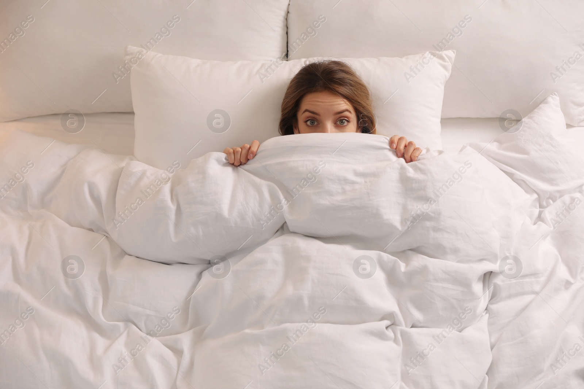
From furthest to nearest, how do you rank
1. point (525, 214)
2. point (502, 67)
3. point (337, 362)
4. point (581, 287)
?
point (502, 67) → point (525, 214) → point (581, 287) → point (337, 362)

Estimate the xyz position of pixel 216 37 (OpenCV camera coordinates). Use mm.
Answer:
(-259, -537, 1403)

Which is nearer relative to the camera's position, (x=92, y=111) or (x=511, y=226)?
(x=511, y=226)

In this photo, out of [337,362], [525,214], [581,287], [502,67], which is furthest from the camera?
[502,67]

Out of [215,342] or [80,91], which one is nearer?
[215,342]

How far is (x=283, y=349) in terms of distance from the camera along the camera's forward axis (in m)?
0.77

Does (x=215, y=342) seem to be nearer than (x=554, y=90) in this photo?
Yes

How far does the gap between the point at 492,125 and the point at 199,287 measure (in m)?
1.17

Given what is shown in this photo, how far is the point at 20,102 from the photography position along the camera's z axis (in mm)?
1500

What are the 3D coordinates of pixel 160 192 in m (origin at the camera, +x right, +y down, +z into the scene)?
(-0.32, -0.01, 1.00)

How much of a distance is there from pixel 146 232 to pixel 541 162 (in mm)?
1097

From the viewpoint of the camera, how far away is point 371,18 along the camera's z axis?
4.51 feet

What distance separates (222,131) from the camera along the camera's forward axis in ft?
4.18

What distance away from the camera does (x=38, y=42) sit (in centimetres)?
142

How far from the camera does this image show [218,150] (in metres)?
1.28

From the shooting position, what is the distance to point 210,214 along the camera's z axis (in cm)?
95

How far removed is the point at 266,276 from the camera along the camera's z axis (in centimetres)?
88

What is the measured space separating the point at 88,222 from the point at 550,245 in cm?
117

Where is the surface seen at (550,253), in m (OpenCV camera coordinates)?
(0.62, 0.14, 0.98)

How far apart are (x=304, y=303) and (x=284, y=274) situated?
0.31ft

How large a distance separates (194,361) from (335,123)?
2.44 feet

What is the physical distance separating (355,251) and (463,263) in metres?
0.24

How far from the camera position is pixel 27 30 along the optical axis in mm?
1426
